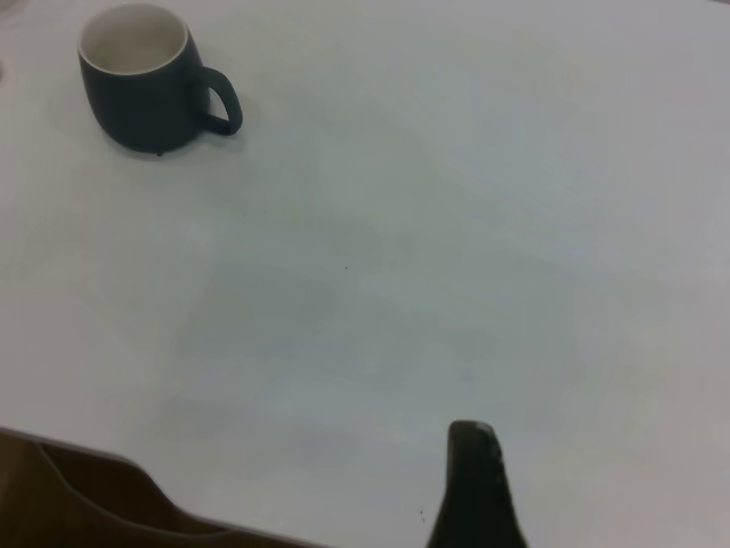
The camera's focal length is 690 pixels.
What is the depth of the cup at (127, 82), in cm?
52.8
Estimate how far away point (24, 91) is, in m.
0.611
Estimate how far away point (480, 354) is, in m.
0.499
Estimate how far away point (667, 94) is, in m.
0.626
